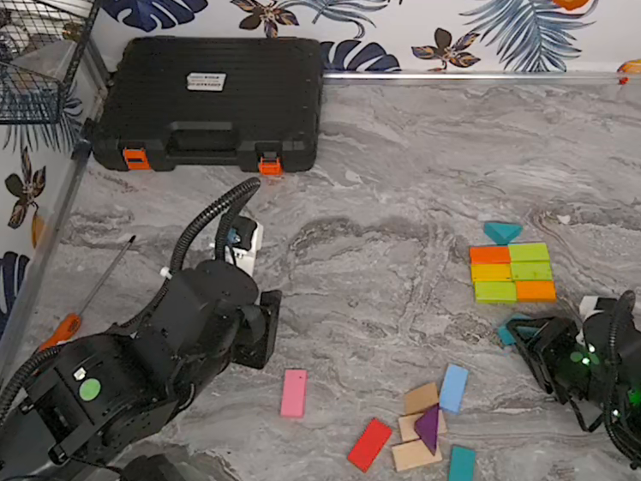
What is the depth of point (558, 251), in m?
1.010
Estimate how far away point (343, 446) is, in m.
0.829
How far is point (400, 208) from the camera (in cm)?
105.2
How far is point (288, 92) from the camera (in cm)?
114.6
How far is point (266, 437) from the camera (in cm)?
83.3
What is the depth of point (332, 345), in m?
0.915
